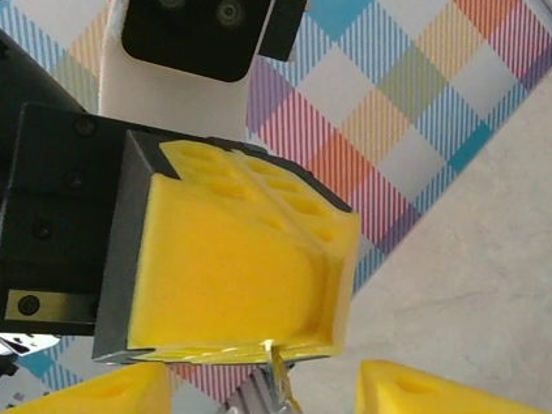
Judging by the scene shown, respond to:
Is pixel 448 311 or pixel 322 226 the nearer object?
pixel 322 226

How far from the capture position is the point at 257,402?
740mm

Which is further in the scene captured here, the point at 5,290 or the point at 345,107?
the point at 345,107

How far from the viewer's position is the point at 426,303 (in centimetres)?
61.8

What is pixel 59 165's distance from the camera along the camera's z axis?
0.452 feet

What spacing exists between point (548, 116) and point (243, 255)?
0.704 m

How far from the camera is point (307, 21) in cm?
72.0

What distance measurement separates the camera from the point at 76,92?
2.168 ft

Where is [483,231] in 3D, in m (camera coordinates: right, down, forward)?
(0.249, 0.029, 0.628)

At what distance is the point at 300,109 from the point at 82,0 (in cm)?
32.7

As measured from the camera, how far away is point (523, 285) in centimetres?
52.9

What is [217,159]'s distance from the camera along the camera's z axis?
0.129m

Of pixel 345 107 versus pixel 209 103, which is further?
pixel 345 107

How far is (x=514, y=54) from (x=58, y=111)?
0.836 metres

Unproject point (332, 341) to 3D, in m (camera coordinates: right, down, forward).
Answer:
(0.010, 0.023, 0.089)

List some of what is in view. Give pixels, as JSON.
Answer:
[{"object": "thin brass key", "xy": [279, 382]}]

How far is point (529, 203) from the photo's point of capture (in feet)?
1.973

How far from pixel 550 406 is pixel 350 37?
0.527 m
